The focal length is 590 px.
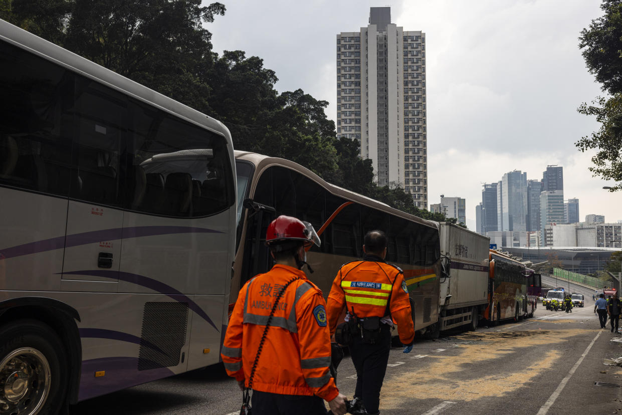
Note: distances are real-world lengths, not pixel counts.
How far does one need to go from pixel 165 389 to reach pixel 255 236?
245 centimetres

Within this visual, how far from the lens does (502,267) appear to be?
2780cm

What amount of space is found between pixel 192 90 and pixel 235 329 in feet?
89.3

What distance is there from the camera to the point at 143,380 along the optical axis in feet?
19.4

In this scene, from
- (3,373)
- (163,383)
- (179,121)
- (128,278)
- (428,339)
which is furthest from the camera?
(428,339)

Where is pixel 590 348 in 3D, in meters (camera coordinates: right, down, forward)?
(7.90, 3.99, 16.53)

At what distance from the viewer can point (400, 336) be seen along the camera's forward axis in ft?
16.8

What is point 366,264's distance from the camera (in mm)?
4988

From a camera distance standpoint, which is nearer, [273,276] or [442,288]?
[273,276]

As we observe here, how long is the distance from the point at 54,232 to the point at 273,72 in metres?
41.3

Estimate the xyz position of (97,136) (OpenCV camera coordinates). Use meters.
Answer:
(-2.01, -0.67, 5.52)

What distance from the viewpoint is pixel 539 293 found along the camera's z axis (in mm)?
39594

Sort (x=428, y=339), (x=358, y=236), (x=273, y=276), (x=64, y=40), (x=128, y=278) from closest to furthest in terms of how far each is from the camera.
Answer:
(x=273, y=276)
(x=128, y=278)
(x=358, y=236)
(x=428, y=339)
(x=64, y=40)

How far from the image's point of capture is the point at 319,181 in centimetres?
1077

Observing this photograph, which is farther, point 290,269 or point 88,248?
point 88,248

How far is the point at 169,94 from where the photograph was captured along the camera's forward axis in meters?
27.7

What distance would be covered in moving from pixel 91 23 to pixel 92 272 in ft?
80.5

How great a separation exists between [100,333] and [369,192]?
6491cm

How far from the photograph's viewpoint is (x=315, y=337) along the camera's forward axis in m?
2.80

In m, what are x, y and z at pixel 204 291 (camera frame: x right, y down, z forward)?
(-1.28, 1.01, 7.04)

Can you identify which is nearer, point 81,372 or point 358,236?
point 81,372

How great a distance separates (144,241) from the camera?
19.7 ft

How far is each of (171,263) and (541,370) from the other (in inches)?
320
